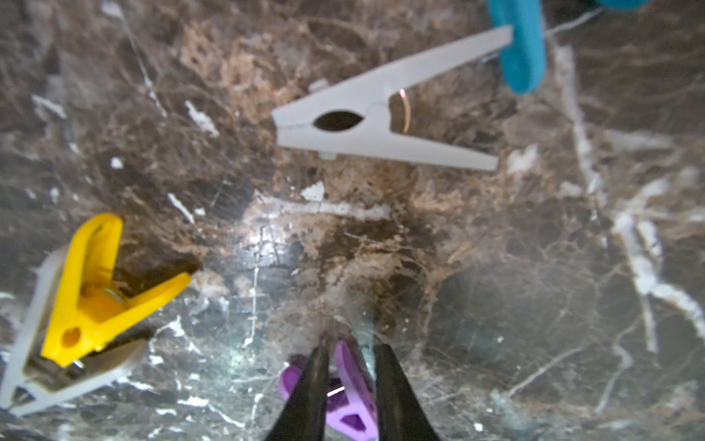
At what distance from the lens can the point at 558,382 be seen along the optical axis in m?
0.103

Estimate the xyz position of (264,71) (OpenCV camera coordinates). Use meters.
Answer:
(-0.023, -0.036, 0.065)

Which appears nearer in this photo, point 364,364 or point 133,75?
point 133,75

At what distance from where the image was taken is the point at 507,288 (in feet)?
0.286

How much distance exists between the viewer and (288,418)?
62mm

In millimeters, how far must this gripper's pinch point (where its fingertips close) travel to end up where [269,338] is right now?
33

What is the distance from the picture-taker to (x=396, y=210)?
7.8cm

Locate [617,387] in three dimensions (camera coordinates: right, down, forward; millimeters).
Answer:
(112, 66, 104)

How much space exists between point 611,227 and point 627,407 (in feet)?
0.290

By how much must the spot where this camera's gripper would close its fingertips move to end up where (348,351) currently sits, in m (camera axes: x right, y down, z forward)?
(-0.002, -0.002, 0.003)

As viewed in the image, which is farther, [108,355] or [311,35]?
[108,355]

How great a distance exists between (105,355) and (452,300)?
0.132 metres

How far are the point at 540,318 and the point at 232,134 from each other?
0.395 ft

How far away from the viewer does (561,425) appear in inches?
4.43

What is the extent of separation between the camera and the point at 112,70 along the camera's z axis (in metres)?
0.065

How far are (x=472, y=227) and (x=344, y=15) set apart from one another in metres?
0.066

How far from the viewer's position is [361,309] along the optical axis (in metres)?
0.091

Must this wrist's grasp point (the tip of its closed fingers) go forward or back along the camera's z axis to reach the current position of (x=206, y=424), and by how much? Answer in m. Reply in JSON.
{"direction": "forward", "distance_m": 0.020}

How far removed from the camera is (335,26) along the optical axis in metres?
0.061

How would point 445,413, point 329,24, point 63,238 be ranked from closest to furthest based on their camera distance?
point 329,24 → point 63,238 → point 445,413

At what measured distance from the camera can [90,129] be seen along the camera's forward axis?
7.0 centimetres

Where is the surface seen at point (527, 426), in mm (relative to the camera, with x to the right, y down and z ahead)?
(81, 89, 113)

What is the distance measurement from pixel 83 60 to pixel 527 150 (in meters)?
0.122

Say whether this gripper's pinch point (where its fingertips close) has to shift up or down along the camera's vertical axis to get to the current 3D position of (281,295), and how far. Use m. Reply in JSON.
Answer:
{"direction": "up", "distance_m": 0.025}

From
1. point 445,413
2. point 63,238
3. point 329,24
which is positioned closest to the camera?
point 329,24

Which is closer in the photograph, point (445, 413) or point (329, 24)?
point (329, 24)

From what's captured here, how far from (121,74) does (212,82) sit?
24 millimetres
